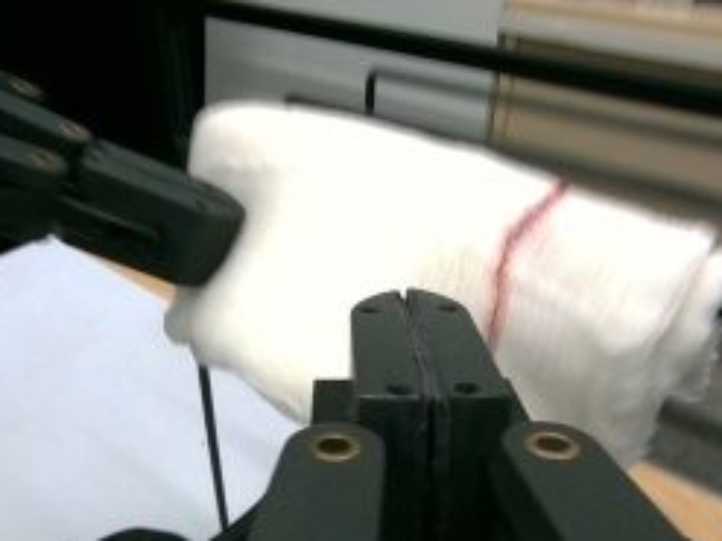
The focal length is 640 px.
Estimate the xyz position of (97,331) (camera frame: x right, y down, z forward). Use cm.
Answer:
(-22.5, 5.2, 53.6)

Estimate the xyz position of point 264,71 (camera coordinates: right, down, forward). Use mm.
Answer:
(-267, -547, 1770)

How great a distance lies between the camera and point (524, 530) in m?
0.062

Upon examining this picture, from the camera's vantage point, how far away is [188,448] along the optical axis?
429 mm

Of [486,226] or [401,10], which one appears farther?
[401,10]

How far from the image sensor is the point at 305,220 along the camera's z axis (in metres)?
0.159

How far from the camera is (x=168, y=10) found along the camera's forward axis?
1.451m

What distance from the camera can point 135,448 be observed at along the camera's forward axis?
427mm

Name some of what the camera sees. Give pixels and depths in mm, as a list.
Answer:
- cloth (431,244): 141 mm

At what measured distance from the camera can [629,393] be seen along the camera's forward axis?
0.119 meters

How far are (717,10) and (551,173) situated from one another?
427 mm

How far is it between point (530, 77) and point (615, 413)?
3.253 ft

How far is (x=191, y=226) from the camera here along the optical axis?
157 mm

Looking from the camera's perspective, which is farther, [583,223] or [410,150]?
[410,150]

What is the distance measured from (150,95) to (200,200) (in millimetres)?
1532

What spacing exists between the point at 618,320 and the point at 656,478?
1.258 ft

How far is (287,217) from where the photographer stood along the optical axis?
16.1 centimetres

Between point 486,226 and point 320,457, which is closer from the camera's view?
point 320,457
